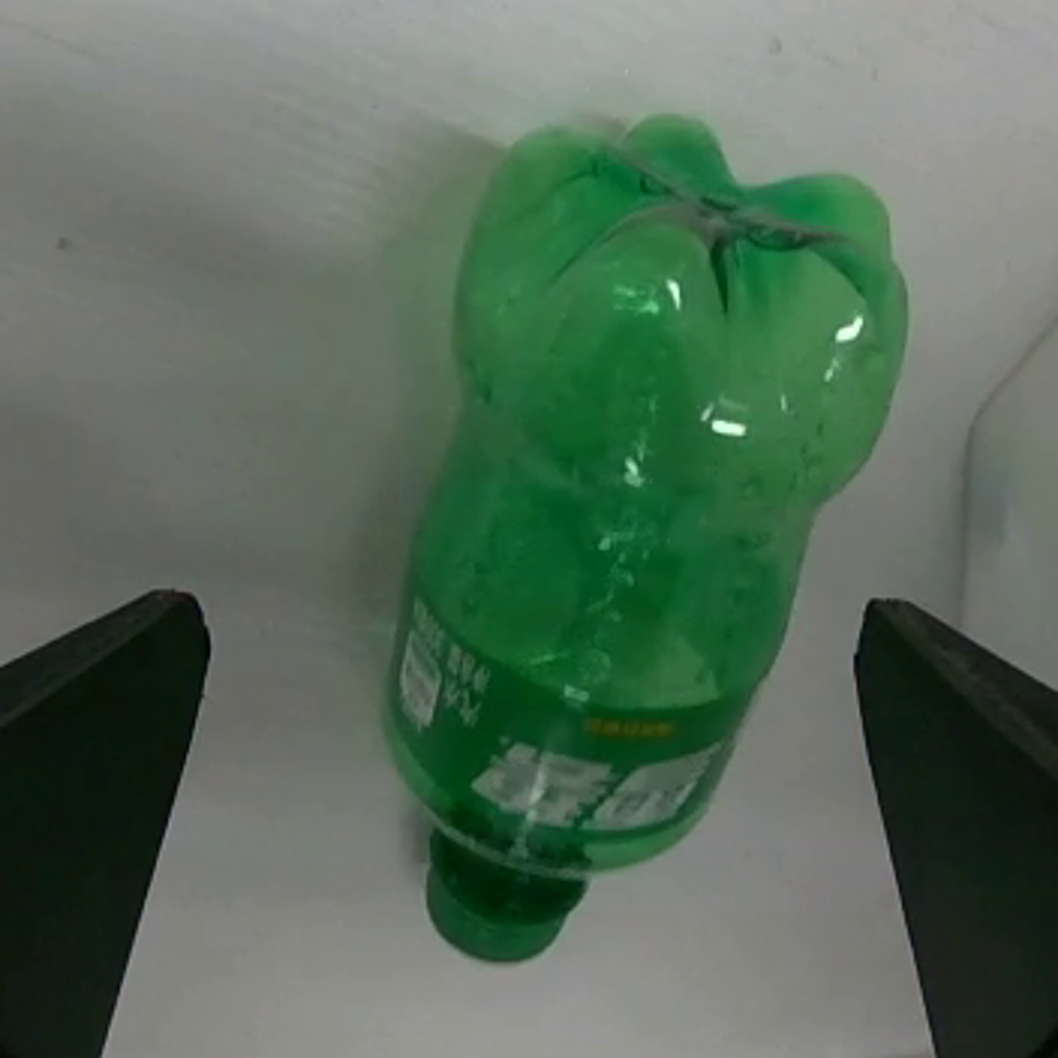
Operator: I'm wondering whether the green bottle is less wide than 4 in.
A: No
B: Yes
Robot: B
